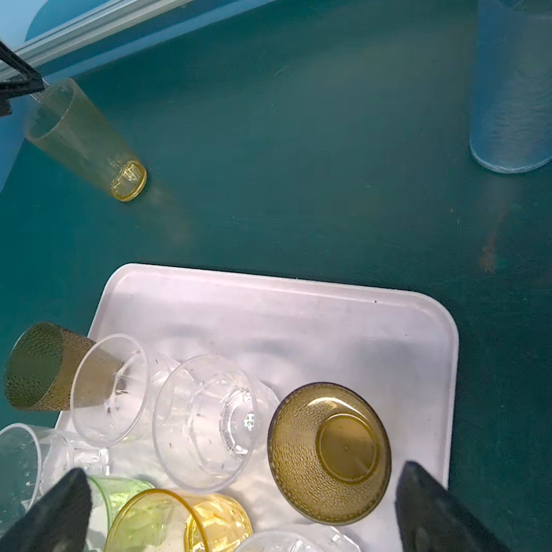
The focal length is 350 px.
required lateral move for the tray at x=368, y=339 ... Right
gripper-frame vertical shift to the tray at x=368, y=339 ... Down 3.3 in
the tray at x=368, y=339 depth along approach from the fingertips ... 7.2 in
